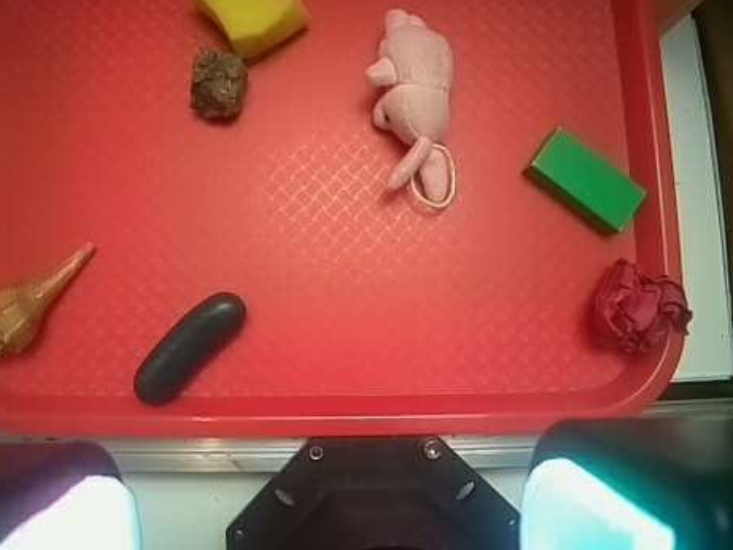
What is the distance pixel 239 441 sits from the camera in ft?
0.96

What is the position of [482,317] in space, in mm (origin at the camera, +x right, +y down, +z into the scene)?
(68, 24, 312)

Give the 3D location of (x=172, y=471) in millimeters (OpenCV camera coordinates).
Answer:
(-110, 113, 289)

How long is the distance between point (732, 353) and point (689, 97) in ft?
0.55

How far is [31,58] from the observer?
30.0cm

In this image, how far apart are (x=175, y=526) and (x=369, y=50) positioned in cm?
30.6

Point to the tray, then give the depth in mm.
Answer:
(307, 231), 307 mm

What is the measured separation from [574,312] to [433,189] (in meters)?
0.11

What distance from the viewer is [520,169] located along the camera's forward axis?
32.4 centimetres

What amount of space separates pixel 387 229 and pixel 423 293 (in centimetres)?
4.3

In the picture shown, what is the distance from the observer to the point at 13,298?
0.888 ft

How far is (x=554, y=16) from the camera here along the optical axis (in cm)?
33.6

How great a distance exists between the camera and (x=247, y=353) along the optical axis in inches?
11.63

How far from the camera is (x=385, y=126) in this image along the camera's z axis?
1.021ft

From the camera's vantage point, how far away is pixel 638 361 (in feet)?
1.02
